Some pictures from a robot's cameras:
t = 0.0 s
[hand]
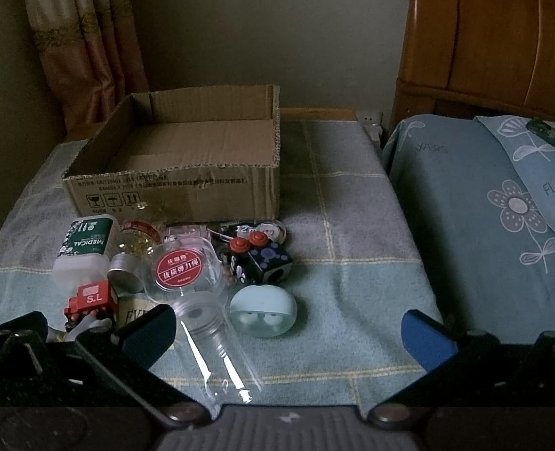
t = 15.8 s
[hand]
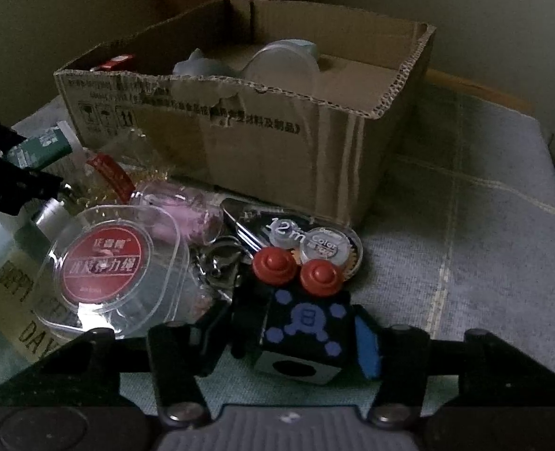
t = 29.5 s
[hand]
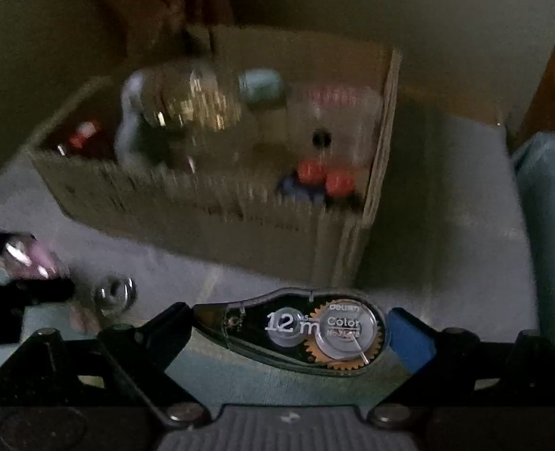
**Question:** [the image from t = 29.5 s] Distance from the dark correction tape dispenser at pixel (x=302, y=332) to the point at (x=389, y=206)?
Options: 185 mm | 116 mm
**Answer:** 185 mm

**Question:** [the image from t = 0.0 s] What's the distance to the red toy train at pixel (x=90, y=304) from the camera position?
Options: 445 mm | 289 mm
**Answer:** 289 mm

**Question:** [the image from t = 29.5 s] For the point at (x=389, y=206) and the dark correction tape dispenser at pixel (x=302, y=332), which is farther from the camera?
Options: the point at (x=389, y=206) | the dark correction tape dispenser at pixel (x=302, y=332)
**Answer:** the point at (x=389, y=206)

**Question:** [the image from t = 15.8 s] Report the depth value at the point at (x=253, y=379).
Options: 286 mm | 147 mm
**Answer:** 147 mm

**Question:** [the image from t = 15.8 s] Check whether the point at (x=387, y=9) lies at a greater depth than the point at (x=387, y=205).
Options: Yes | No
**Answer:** Yes

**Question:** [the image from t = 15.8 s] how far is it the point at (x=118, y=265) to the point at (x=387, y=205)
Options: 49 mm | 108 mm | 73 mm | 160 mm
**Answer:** 160 mm

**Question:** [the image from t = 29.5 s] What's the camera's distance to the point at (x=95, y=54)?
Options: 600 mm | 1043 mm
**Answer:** 600 mm

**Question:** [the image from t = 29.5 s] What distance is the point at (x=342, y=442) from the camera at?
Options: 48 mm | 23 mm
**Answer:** 48 mm

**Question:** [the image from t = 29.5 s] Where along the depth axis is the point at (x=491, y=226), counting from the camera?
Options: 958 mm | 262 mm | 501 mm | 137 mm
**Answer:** 262 mm

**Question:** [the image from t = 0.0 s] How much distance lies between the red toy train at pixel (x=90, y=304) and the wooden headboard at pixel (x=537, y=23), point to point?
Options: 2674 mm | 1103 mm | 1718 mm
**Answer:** 1103 mm

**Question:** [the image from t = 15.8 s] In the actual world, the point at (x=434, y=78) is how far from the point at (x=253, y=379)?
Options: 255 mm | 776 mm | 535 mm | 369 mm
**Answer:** 369 mm

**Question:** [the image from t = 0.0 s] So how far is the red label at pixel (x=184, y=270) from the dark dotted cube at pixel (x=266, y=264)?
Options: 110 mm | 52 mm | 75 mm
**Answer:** 75 mm

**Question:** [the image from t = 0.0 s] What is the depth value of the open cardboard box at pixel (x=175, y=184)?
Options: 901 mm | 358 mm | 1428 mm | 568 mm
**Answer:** 358 mm

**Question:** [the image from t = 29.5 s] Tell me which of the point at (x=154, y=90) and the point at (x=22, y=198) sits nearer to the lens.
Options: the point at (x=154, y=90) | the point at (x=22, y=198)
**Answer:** the point at (x=154, y=90)

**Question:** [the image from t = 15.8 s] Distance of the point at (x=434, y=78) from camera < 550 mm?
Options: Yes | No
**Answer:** Yes

